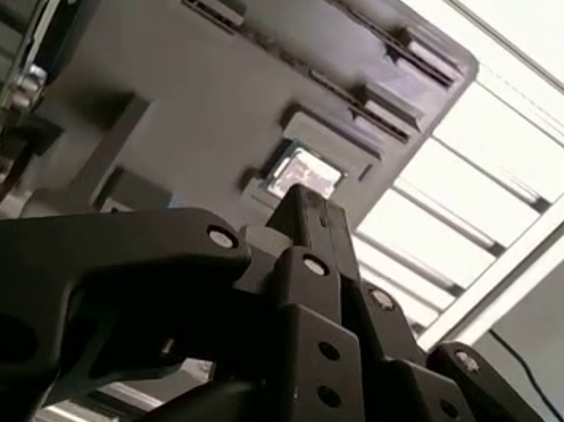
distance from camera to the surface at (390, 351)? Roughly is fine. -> 11cm
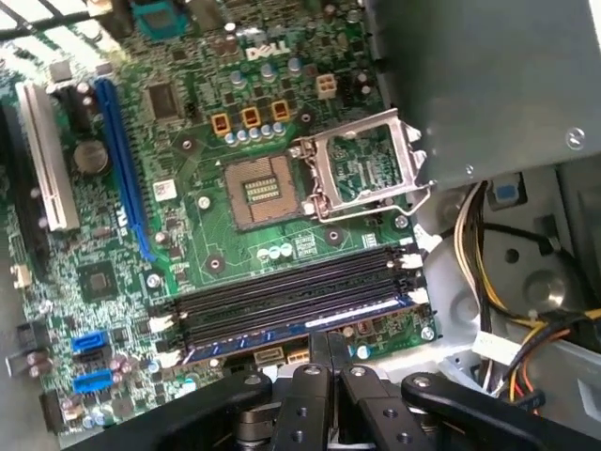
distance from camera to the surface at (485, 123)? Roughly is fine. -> 15cm
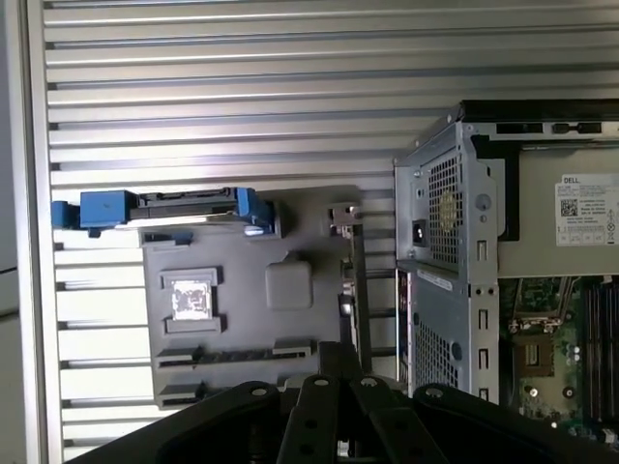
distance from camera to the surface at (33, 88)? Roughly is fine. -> 38cm
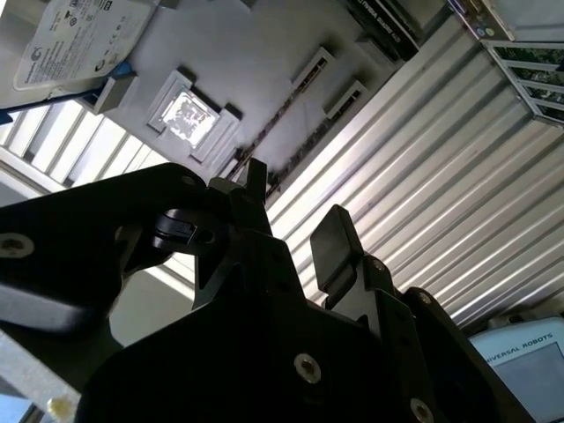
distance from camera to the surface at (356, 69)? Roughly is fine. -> 28cm
